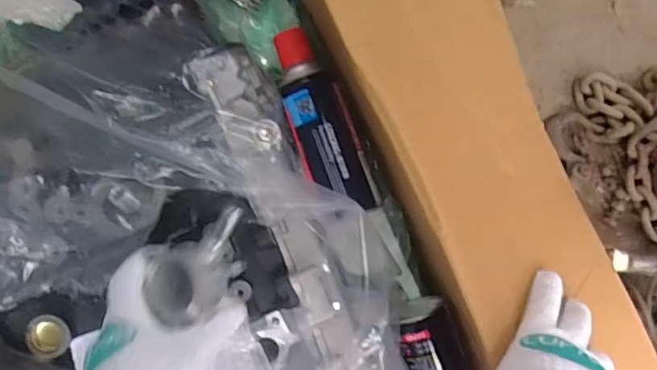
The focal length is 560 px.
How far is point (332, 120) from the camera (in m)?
0.520
